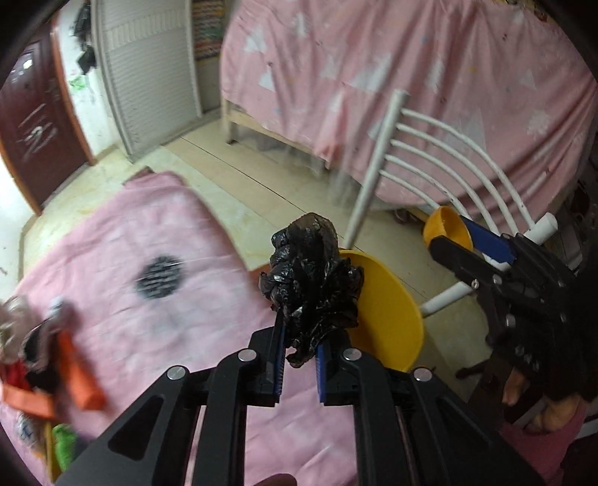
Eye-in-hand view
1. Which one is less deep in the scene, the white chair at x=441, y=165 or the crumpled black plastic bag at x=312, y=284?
crumpled black plastic bag
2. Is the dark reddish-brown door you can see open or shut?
It looks shut.
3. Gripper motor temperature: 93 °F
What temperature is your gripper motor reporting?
93 °F
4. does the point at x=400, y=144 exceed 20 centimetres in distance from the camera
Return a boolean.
true
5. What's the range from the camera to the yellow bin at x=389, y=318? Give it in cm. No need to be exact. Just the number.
38
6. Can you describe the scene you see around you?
I'm in a room with a tiled floor, where a pink cloth with a dark round patch covers a surface with a pile of assorted items on its left. My gripper's jaws are at a crumpled black plastic bag, with a yellow container just behind it. Further back are a white slatted frame, a pink patterned drape and a dark reddish-brown door, and another black gripper is visible on the right.
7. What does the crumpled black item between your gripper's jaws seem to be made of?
Thin plastic
